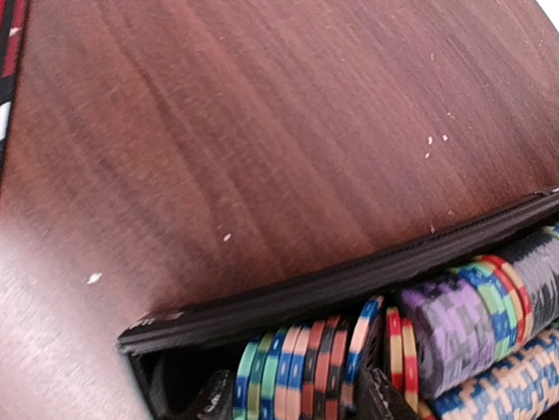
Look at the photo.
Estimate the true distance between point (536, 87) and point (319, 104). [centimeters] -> 13.2 cm
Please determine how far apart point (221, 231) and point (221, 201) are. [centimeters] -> 1.1 cm
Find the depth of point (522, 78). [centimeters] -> 14.6 cm
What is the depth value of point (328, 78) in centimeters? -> 12.9 cm
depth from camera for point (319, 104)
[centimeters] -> 12.9 cm
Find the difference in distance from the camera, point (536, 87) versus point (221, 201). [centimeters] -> 2.5 cm
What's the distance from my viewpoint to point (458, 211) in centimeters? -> 13.7 cm
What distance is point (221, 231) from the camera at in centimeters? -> 12.2 cm
